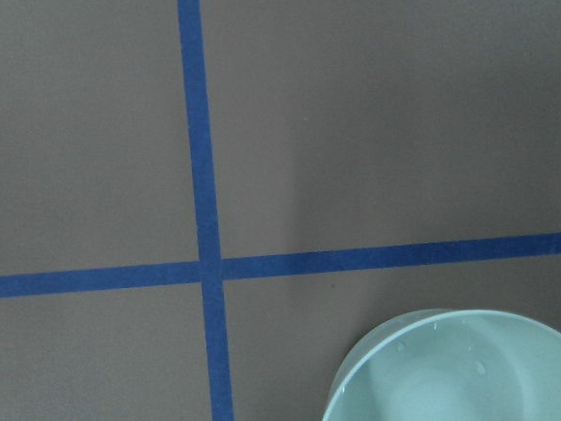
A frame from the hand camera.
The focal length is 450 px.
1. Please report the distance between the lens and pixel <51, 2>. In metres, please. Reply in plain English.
In this image, the depth of pixel <51, 2> is roughly 0.200 metres.
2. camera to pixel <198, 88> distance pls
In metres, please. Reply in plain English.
The estimated depth of pixel <198, 88> from the camera is 0.204 metres.
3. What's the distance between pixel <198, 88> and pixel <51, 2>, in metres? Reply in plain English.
The straight-line distance between pixel <198, 88> and pixel <51, 2> is 0.076 metres.
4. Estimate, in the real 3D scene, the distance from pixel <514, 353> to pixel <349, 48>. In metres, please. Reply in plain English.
Measured point to point, pixel <514, 353> and pixel <349, 48> are 0.158 metres apart.
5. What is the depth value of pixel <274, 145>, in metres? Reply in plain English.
Pixel <274, 145> appears at a camera distance of 0.207 metres.
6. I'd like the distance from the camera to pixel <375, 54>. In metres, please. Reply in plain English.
In camera coordinates, pixel <375, 54> has a depth of 0.205 metres.
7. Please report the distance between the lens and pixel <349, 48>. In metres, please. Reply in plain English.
Pixel <349, 48> sits 0.205 metres from the camera.
